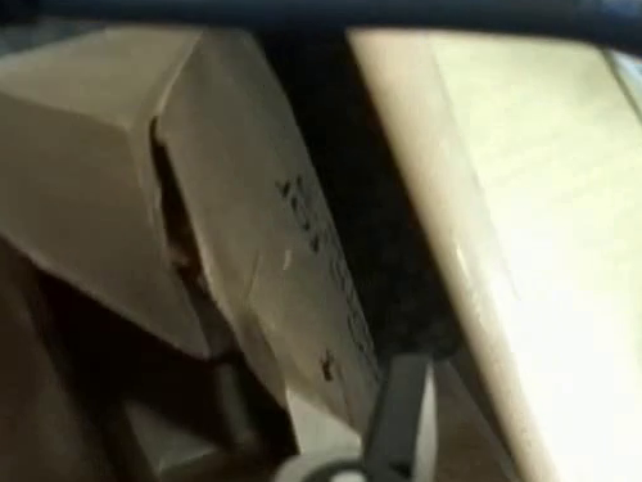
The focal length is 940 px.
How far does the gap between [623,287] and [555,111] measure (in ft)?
0.28

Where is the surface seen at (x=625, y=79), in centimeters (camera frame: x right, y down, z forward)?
(12.5, -6.8, 37.8)

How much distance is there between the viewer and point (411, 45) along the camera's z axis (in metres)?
0.36

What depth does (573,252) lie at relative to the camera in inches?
15.57

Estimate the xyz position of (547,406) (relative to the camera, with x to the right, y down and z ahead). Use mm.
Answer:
(102, 75, 413)

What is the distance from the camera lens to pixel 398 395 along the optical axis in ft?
0.46

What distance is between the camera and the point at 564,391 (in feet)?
1.35

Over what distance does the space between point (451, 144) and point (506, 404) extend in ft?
0.41

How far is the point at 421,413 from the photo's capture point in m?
0.14

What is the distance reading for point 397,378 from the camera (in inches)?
5.73

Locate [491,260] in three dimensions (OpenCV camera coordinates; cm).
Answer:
(7.1, 0.8, 39.1)

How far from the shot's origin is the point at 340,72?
704mm

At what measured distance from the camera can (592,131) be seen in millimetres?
382

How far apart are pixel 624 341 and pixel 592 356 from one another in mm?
17

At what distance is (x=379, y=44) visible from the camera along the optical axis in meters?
0.36

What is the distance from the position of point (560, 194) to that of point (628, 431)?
0.405ft
